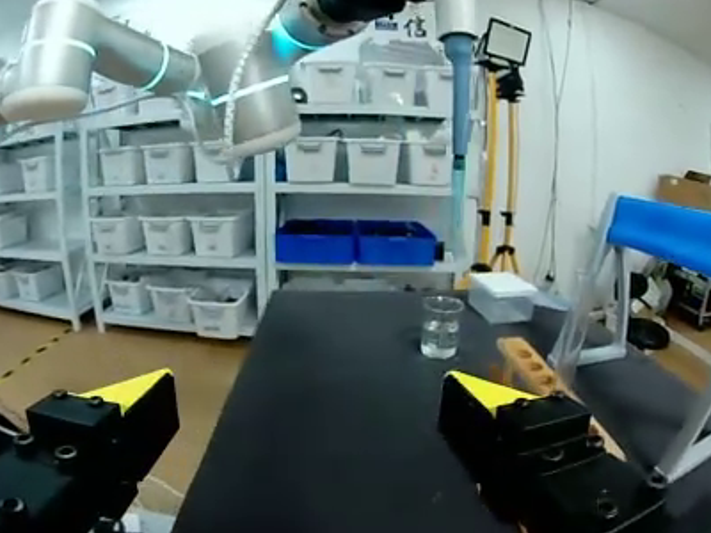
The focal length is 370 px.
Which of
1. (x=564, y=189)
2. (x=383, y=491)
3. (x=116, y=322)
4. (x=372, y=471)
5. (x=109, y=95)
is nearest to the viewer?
(x=383, y=491)

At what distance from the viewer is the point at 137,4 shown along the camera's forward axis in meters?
1.99

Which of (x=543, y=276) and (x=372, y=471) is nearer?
(x=372, y=471)

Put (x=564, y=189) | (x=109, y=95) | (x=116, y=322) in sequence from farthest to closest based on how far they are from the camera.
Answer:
(x=564, y=189), (x=116, y=322), (x=109, y=95)

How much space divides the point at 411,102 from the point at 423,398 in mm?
1765

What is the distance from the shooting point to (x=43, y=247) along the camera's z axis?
2.02 meters

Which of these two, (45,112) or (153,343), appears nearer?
(45,112)

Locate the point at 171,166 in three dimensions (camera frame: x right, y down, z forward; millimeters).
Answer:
(-1032, -565, 1885)

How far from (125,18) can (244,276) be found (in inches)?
88.17

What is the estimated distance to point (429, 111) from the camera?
6.001ft

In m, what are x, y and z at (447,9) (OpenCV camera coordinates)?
(0.063, -0.160, 0.193)

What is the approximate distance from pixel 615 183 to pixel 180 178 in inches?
127.60

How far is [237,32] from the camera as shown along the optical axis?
1.141ft

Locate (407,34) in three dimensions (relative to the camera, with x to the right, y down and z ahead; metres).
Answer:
(0.400, -1.562, 2.192)

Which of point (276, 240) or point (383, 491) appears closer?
point (383, 491)

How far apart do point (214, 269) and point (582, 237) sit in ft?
9.01

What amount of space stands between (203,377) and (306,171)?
1.19m

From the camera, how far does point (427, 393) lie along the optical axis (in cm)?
47.4

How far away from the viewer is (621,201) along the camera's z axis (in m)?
0.44

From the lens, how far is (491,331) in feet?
2.17

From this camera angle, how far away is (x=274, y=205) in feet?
6.30

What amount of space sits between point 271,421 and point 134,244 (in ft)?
6.72

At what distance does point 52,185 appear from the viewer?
72.19 inches
